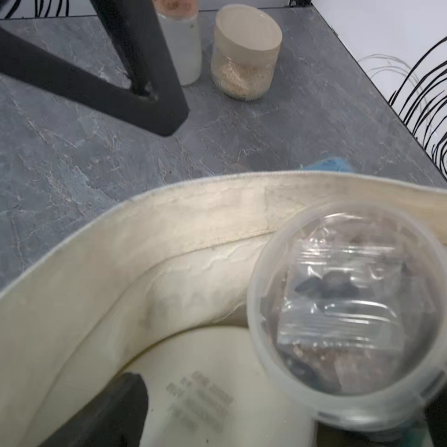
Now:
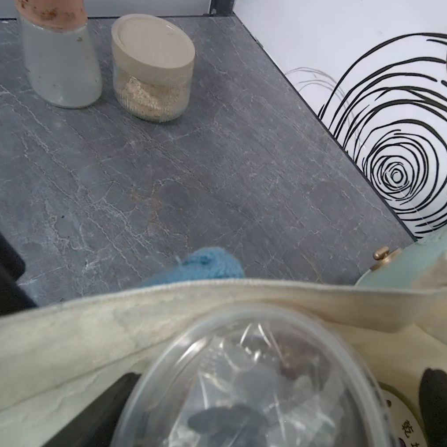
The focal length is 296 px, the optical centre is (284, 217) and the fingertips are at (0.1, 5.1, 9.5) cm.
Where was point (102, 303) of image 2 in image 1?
[262, 178]
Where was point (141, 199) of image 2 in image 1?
[229, 164]
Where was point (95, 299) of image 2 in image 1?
[258, 174]
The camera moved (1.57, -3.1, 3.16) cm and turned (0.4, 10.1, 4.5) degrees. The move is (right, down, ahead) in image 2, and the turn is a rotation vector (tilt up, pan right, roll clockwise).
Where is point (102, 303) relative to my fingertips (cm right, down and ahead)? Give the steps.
In image 1: (262, 178)
Lens distortion: small, but non-square pixels can throw off triangulation
Depth by eye ≈ 7.6 cm
Right of the camera = (x − centre x) × depth / focal length = (102 − 284) × 7.6 / 296 = -4.7 cm
Down from the camera = (y − centre y) × depth / focal length = (303 − 217) × 7.6 / 296 = 2.2 cm
From the fingertips = (right, down, depth) − fingertips = (-4.7, 2.2, 7.6) − (0.1, 5.1, 9.5) = (-4.8, -2.9, -1.9) cm
Between the fingers? no
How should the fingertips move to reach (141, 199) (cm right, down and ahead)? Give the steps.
In image 1: (229, 164)
Lens distortion: small, but non-square pixels can throw off triangulation
Depth by eye ≈ 29.9 cm
Right of the camera = (x − centre x) × depth / focal length = (141 − 284) × 29.9 / 296 = -14.4 cm
Down from the camera = (y − centre y) × depth / focal length = (199 − 217) × 29.9 / 296 = -1.8 cm
From the fingertips = (right, down, depth) − fingertips = (-14.4, -1.8, 29.9) − (0.1, 5.1, 9.5) = (-14.5, -6.9, 20.4) cm
Between the fingers? no
